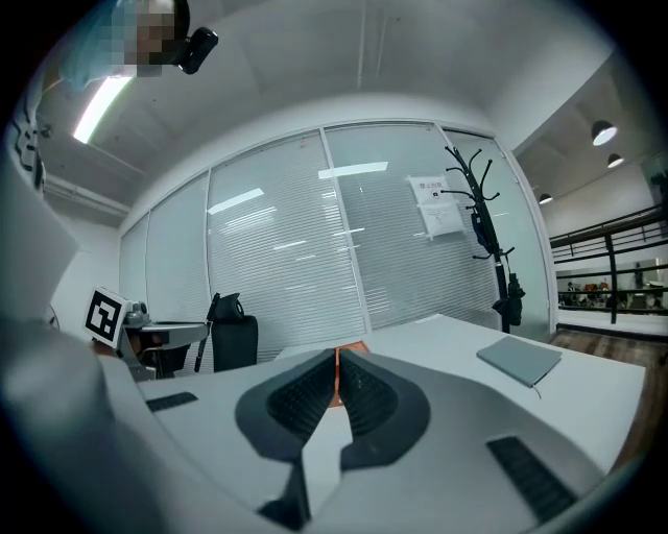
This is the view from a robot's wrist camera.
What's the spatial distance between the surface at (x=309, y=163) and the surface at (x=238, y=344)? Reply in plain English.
A straight line from the surface at (x=309, y=163) to the surface at (x=238, y=344) would be 1317 mm long.
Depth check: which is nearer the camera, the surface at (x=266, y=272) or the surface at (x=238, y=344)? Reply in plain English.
Comparing the surface at (x=266, y=272) and the surface at (x=238, y=344), the smaller distance from the camera belongs to the surface at (x=238, y=344).
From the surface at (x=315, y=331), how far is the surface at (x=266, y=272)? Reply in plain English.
Straight-line distance, the surface at (x=315, y=331) to the surface at (x=266, y=272): 496 mm.
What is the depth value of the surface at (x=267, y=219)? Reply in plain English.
Along the camera's viewing axis, the surface at (x=267, y=219) is 1029 mm out.
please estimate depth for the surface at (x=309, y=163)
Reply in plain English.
From the viewpoint of this photo, the surface at (x=309, y=163) is 1060 mm away.
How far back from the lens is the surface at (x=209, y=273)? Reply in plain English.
Looking through the camera, the surface at (x=209, y=273) is about 1019 mm away.
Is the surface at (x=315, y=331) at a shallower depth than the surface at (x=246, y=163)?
Yes.
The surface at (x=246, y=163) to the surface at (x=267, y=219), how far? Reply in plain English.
The direct distance between the surface at (x=246, y=163) and the surface at (x=267, y=219) works out to 636 mm.
